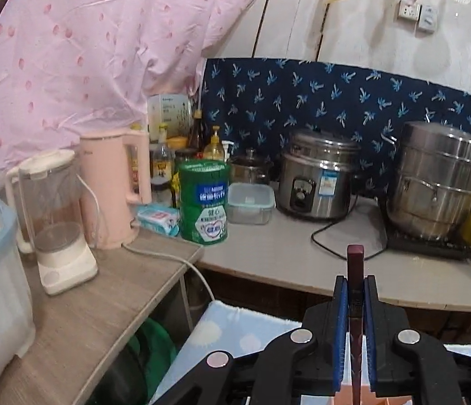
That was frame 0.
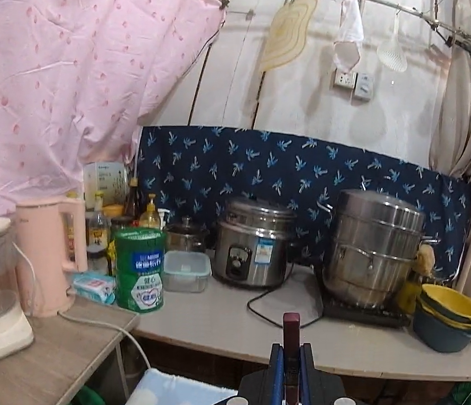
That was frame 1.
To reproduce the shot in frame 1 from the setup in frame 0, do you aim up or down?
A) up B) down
A
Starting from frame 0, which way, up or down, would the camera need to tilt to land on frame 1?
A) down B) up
B
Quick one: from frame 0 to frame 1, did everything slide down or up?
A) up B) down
B
